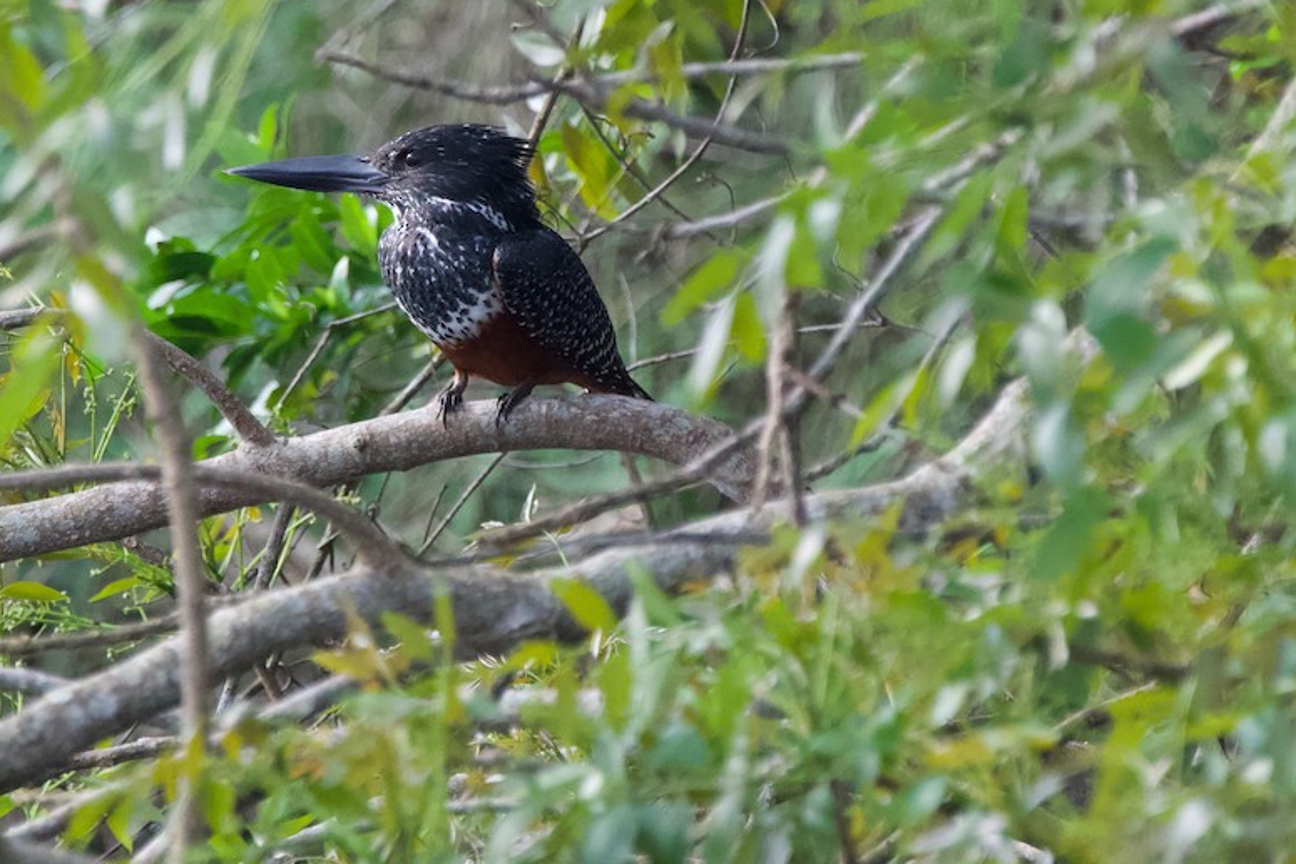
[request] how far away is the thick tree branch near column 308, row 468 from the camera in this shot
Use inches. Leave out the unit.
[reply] 74.8
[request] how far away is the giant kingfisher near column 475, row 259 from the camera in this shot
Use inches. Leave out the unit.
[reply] 87.2
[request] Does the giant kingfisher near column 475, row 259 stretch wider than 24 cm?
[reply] no
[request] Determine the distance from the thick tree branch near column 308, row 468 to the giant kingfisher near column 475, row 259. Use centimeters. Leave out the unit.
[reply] 36.3
